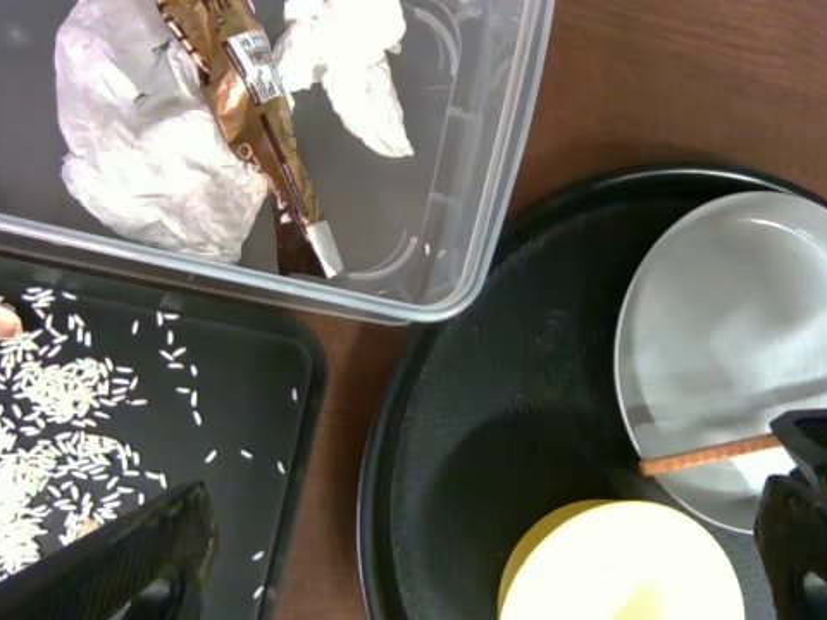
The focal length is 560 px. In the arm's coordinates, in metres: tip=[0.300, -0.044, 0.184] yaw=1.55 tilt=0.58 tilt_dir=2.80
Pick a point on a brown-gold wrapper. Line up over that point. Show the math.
Brown-gold wrapper: at (248, 95)
Spot straight below the gripper: (410, 411)
Gap right in the image ≈ -0.075 m
Gap up in the image ≈ 0.137 m
Image right, in the arm's axes = (cos(yaw), sin(yaw)) = (cos(1.55), sin(1.55)) = (0.021, 1.000)
Image up, in the arm's axes = (-sin(yaw), cos(yaw)) = (-1.000, 0.021)
Move = gap right * image right + gap up * image up = -0.075 * (0.021, 1.000) + 0.137 * (-1.000, 0.021) = (-0.139, -0.072) m
New position = tip + move = (0.300, -0.044) + (-0.139, -0.072) = (0.161, -0.116) m
Length of the move = sqrt((-0.139)^2 + (-0.072)^2) = 0.157 m
Lined up to begin with (within 0.02 m)? 0.157 >= 0.02, so no
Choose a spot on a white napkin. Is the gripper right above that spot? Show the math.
White napkin: at (354, 62)
Spot straight below the gripper: (410, 411)
Gap right in the image ≈ -0.032 m
Gap up in the image ≈ 0.163 m
Image right, in the arm's axes = (cos(yaw), sin(yaw)) = (cos(1.55), sin(1.55)) = (0.021, 1.000)
Image up, in the arm's axes = (-sin(yaw), cos(yaw)) = (-1.000, 0.021)
Move = gap right * image right + gap up * image up = -0.032 * (0.021, 1.000) + 0.163 * (-1.000, 0.021) = (-0.164, -0.029) m
New position = tip + move = (0.300, -0.044) + (-0.164, -0.029) = (0.136, -0.073) m
Length of the move = sqrt((-0.164)^2 + (-0.029)^2) = 0.167 m
Lined up (within 0.02 m)? 0.167 >= 0.02, so no
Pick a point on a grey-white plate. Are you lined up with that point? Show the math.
Grey-white plate: at (748, 328)
Spot straight below the gripper: (410, 411)
Gap right in the image ≈ 0.194 m
Gap up in the image ≈ 0.047 m
Image right, in the arm's axes = (cos(yaw), sin(yaw)) = (cos(1.55), sin(1.55)) = (0.021, 1.000)
Image up, in the arm's axes = (-sin(yaw), cos(yaw)) = (-1.000, 0.021)
Move = gap right * image right + gap up * image up = 0.194 * (0.021, 1.000) + 0.047 * (-1.000, 0.021) = (-0.043, 0.195) m
New position = tip + move = (0.300, -0.044) + (-0.043, 0.195) = (0.257, 0.151) m
Length of the move = sqrt((-0.043)^2 + 0.195^2) = 0.200 m
Lined up (within 0.02 m)? 0.200 >= 0.02, so no
